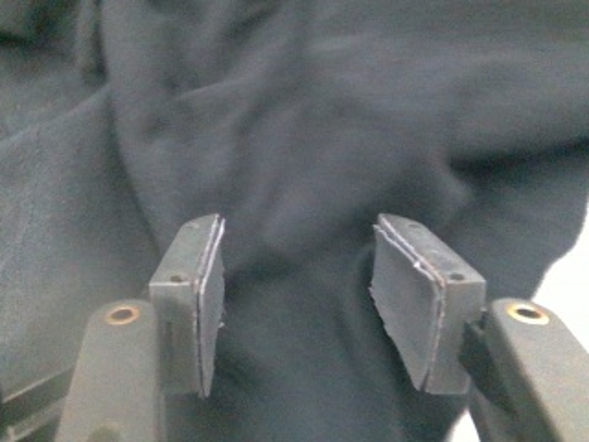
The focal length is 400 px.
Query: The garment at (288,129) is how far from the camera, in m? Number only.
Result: 0.145
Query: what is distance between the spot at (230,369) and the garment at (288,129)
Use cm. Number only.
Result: 8.3
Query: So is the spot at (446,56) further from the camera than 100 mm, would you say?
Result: yes
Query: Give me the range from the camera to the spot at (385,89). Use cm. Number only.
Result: 13.9
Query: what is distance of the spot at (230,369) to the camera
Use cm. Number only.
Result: 10.7
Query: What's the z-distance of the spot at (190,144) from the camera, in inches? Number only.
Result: 5.8
